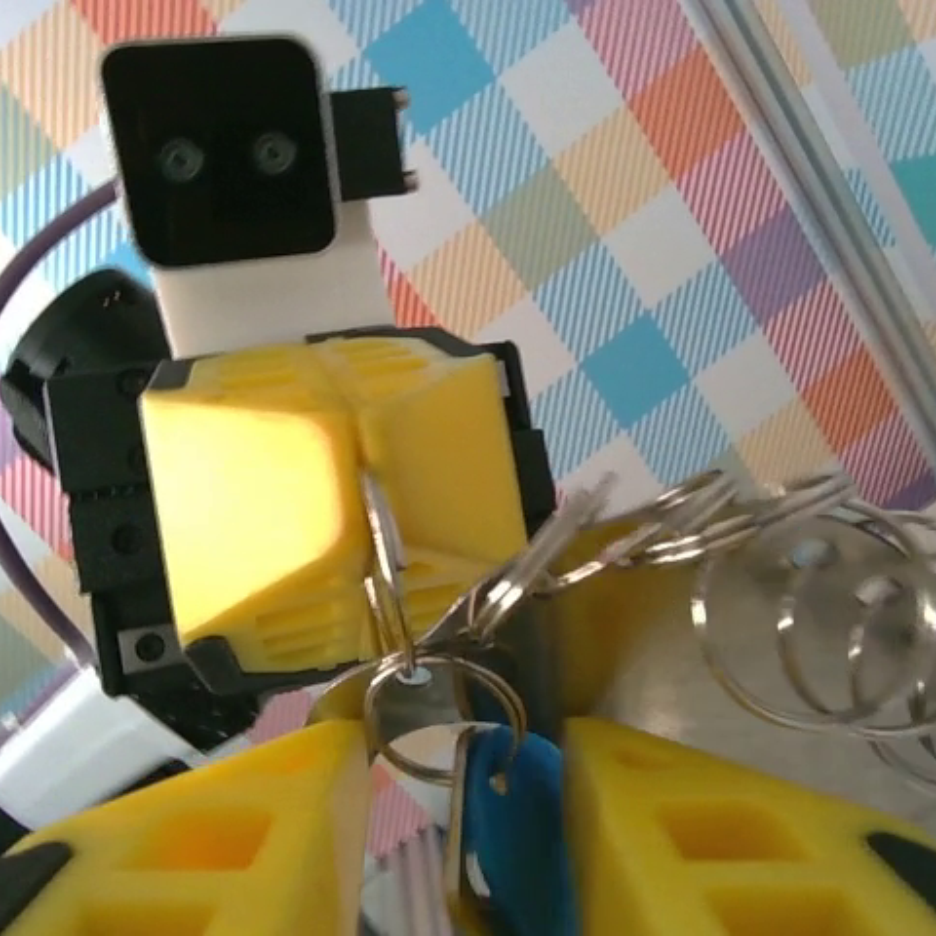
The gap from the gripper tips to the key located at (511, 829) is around 0.010 metres.
